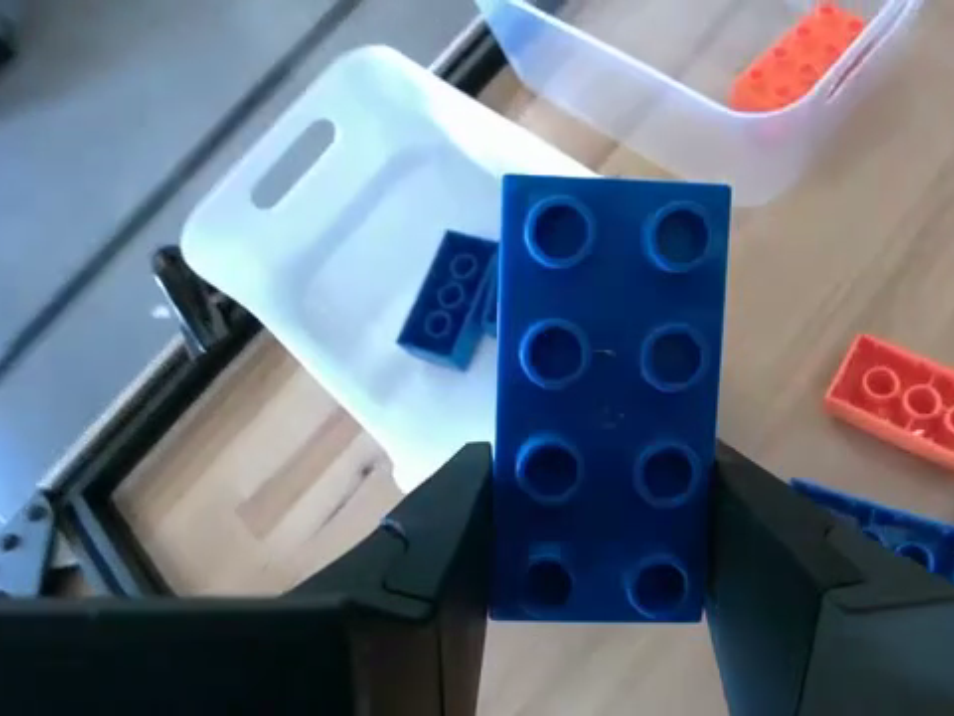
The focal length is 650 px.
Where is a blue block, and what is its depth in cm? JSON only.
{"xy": [615, 241], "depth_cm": 8.7}
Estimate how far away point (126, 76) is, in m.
1.89
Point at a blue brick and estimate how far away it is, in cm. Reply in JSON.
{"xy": [442, 329], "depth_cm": 31.8}
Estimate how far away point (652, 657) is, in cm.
26.4
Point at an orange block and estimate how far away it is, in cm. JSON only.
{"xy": [907, 398], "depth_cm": 25.6}
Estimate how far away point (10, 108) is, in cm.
199.1
